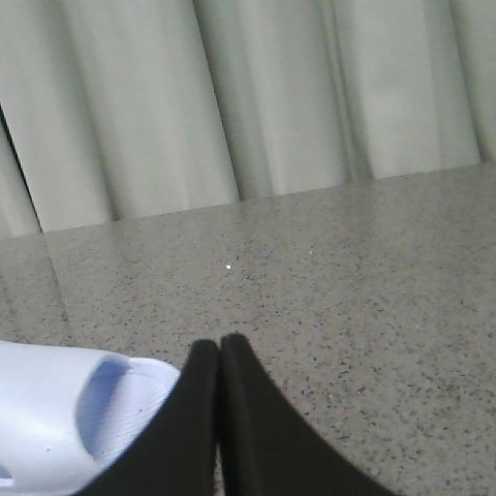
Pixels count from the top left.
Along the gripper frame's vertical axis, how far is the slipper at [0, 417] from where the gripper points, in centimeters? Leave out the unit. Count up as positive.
-7.8
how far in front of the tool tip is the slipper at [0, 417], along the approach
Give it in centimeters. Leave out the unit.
8.0
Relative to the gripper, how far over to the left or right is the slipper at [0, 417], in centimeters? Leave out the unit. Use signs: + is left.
9.4
